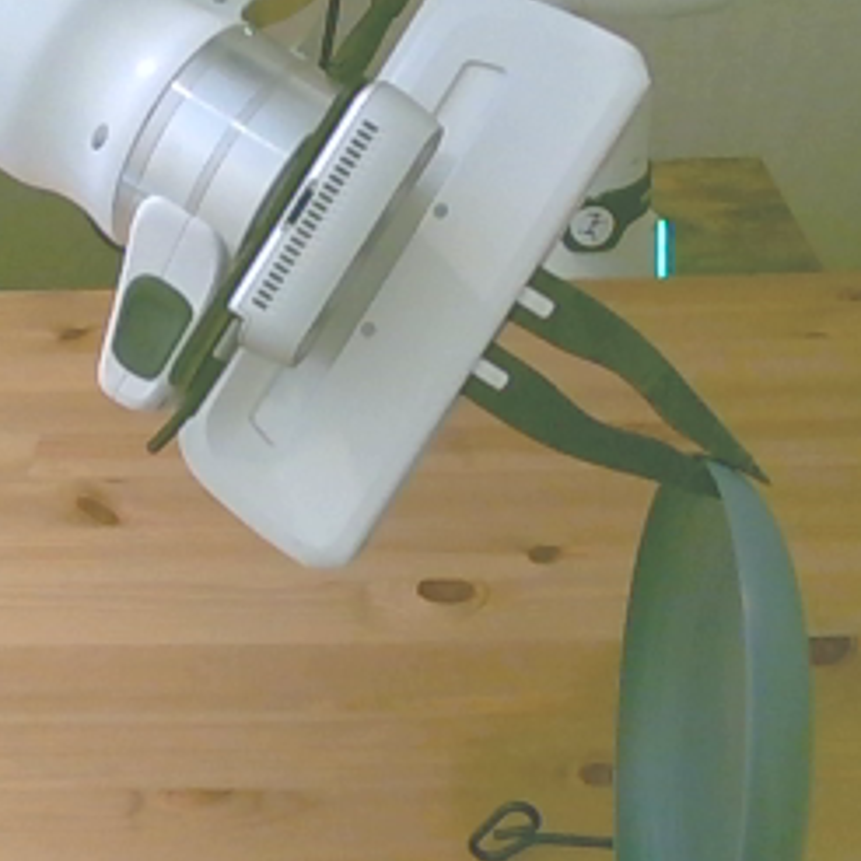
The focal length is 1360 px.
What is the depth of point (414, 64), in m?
0.443
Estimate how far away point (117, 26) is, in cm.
43.9
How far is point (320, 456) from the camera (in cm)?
45.0
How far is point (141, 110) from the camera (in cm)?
43.2
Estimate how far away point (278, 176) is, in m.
0.433
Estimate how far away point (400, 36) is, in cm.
44.5
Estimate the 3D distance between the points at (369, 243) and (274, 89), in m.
0.058
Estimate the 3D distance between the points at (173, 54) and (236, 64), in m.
0.020
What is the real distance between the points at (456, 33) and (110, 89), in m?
0.113
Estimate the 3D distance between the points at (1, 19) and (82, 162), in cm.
5.1
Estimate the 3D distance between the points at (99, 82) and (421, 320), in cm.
12.8
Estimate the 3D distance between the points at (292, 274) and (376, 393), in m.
0.048
